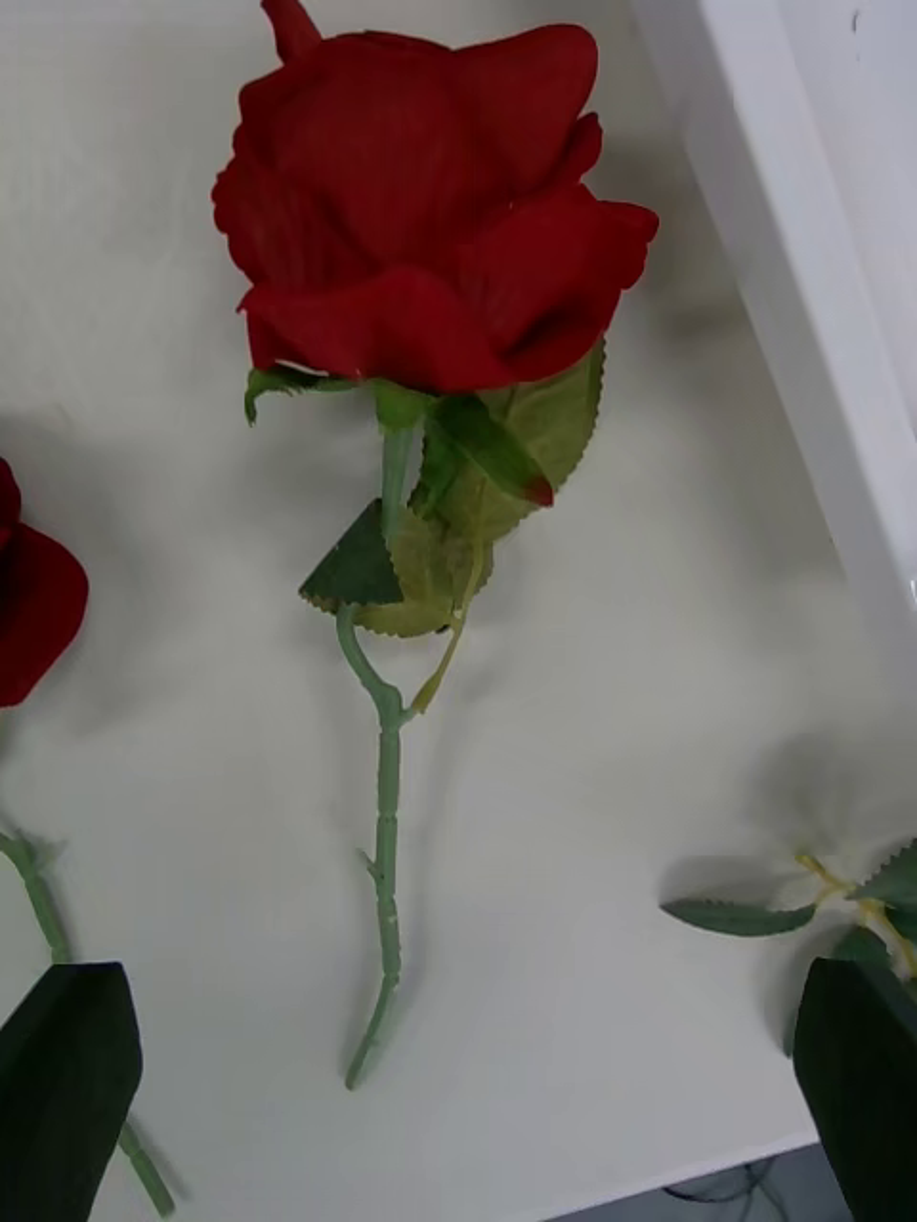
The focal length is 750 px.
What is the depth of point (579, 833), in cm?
23.1
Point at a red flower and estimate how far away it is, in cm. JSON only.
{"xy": [42, 596], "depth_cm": 20.0}
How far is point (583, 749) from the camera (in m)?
0.22
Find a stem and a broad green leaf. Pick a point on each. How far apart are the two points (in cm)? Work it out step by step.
Stem: at (33, 888), depth ≈ 24.4 cm
Broad green leaf: at (705, 913), depth ≈ 23.7 cm
Offset across the image ≈ 21.8 cm
Depth offset = 24.4 − 23.7 = 0.7 cm
Total distance = √(offset across the image² + depth offset²) = √(21.8² + 0.7²) = 21.8 cm
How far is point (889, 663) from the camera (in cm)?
20.2
